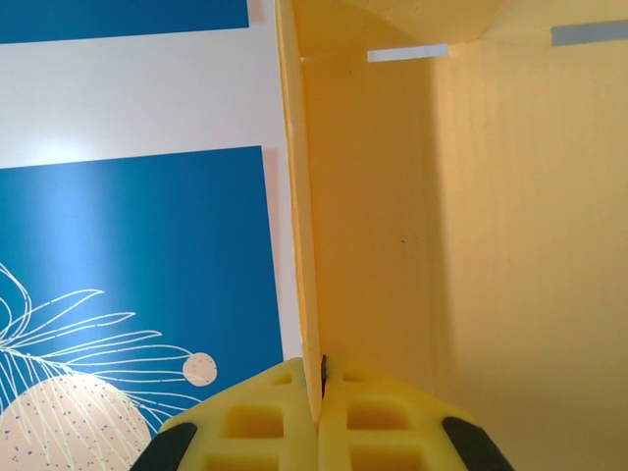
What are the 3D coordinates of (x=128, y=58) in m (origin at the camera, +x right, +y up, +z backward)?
(-0.193, 0.183, -0.395)

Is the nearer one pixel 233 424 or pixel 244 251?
pixel 233 424

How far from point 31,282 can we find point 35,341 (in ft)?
0.205

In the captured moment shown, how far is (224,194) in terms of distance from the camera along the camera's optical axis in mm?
403

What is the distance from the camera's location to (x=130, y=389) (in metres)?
0.402

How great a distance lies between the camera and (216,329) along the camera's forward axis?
405 mm

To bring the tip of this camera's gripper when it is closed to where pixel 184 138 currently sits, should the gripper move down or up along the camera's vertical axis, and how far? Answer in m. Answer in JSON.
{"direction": "up", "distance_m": 0.135}

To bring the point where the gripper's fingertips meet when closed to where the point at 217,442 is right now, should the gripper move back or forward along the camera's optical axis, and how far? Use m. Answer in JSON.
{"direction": "back", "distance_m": 0.034}

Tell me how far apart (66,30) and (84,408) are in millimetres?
391

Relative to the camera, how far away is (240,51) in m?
0.400

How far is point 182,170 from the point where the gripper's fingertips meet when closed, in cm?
35.2

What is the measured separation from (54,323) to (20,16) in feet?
1.034

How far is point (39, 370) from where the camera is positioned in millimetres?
397

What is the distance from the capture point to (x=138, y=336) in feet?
1.316

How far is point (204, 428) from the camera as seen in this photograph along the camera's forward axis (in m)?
0.063

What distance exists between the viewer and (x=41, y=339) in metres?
0.396

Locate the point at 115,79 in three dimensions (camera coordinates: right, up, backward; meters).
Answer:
(-0.206, 0.160, -0.395)

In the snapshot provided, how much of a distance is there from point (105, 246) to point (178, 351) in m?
0.133

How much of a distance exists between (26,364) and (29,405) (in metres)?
0.044

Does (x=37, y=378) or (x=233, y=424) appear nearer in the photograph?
(x=233, y=424)

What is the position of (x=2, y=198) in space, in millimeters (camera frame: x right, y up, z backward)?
(-320, 37, -391)

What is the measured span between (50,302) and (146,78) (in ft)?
0.830

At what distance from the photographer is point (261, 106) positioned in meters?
0.402

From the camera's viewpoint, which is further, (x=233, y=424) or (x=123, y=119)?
(x=123, y=119)

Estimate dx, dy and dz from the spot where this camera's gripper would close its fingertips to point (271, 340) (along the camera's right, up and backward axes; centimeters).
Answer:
(-4.7, -7.6, -31.4)
